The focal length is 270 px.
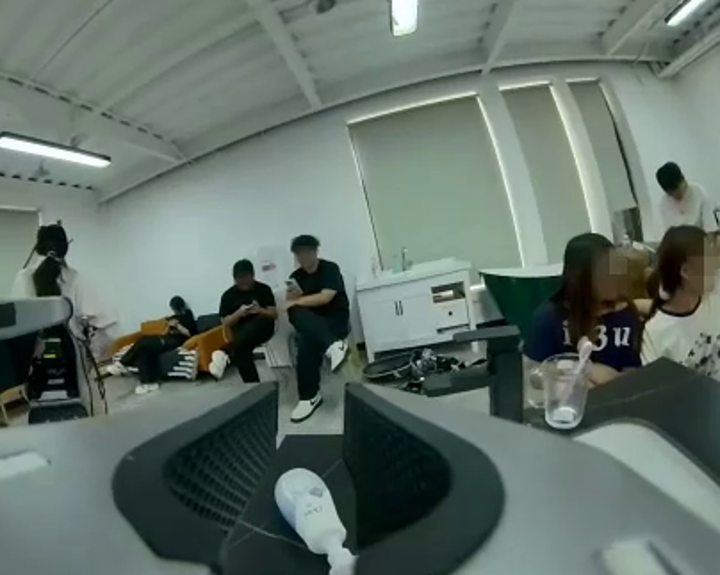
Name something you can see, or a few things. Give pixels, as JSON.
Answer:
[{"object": "bottle", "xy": [305, 504]}]

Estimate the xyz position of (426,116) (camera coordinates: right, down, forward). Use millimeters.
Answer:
(759, -1741, 2509)

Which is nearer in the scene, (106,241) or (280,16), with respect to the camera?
(280,16)

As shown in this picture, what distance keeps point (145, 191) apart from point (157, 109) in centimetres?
152.5

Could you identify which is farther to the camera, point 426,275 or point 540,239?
point 540,239

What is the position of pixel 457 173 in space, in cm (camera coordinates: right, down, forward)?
(101.6, -112.0, 259.0)

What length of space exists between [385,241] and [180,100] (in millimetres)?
2417

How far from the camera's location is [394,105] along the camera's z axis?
2484 mm

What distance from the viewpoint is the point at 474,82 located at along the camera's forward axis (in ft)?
7.733

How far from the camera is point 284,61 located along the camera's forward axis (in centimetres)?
173.5

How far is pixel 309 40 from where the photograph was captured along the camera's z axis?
61.37 inches

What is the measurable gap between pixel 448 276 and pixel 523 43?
8.246ft

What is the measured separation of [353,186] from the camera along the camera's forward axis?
8.682ft

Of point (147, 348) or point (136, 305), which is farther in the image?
point (136, 305)

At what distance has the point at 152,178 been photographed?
108.07 inches

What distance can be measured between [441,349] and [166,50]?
126.50 inches

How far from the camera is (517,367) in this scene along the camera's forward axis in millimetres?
385

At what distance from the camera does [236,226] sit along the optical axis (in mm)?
2766
